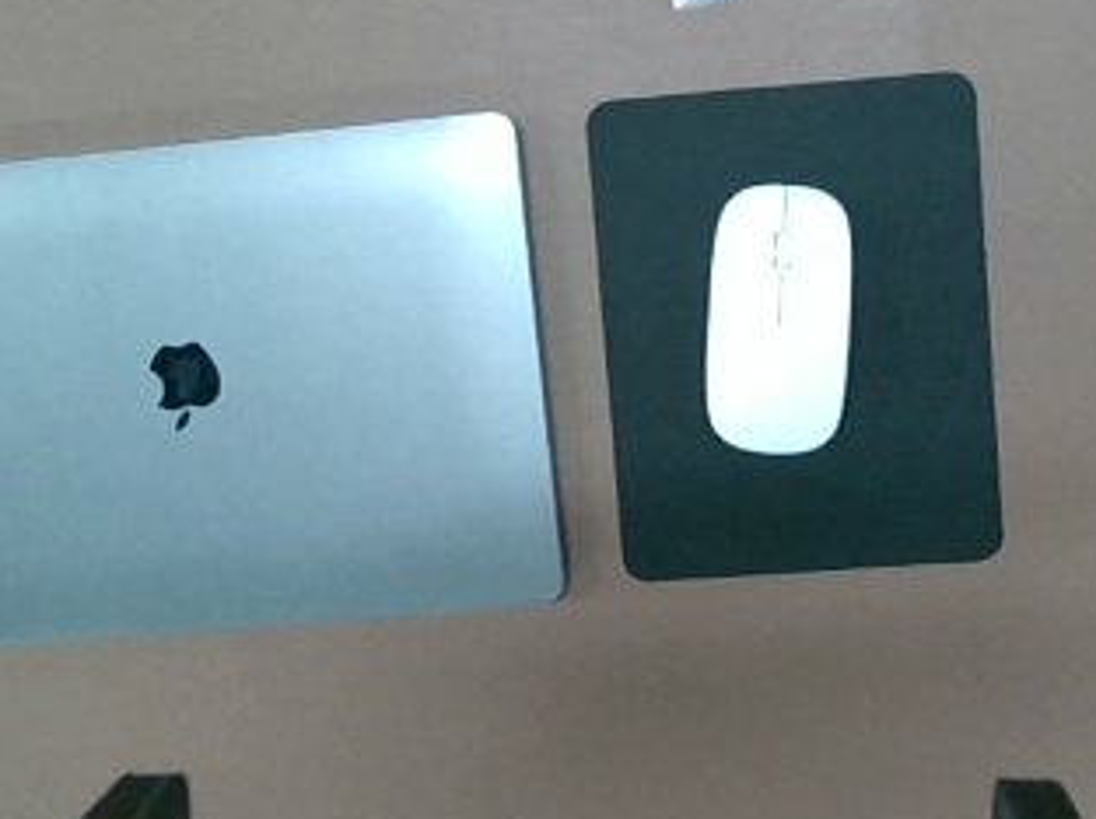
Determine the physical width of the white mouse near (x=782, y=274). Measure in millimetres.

Approx. 58 mm.

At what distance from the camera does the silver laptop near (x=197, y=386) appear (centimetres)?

Approx. 57.9 cm.

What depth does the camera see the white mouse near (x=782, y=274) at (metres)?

Approx. 0.563 m.

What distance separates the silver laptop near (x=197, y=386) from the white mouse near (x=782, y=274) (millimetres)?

Approx. 254 mm.

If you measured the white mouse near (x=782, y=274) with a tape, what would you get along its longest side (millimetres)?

Approx. 111 mm.

